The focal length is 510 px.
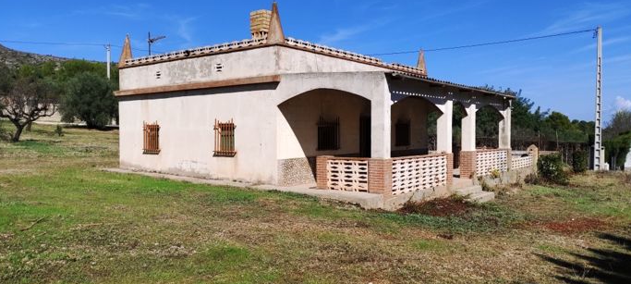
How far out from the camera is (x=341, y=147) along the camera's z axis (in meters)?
15.5

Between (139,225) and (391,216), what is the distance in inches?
191

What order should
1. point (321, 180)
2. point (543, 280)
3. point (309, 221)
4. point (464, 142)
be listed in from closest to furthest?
point (543, 280) < point (309, 221) < point (321, 180) < point (464, 142)

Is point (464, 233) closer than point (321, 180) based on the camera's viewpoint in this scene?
Yes

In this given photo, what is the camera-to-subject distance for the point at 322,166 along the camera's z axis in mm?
12828

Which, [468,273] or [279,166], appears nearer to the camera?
[468,273]

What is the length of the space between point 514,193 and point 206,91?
987 centimetres

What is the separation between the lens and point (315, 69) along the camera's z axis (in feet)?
46.9

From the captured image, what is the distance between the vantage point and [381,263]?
263 inches

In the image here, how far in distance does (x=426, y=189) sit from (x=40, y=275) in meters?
9.50

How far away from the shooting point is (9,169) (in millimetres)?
17323

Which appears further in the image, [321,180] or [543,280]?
[321,180]

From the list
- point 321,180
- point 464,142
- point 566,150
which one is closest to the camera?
point 321,180

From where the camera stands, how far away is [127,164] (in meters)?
18.3

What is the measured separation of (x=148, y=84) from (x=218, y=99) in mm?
3701

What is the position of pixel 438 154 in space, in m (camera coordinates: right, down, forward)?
(3.29, 0.35, 13.75)

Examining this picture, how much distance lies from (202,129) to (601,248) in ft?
36.0

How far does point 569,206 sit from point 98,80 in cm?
4679

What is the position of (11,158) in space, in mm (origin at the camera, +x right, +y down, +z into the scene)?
(-13024, 712, 22087)

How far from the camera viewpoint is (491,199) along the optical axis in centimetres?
1452

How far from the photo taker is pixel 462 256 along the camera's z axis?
724 cm

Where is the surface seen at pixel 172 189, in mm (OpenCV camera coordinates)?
(-3656, 1203, 13139)

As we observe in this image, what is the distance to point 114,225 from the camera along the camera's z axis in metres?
8.28
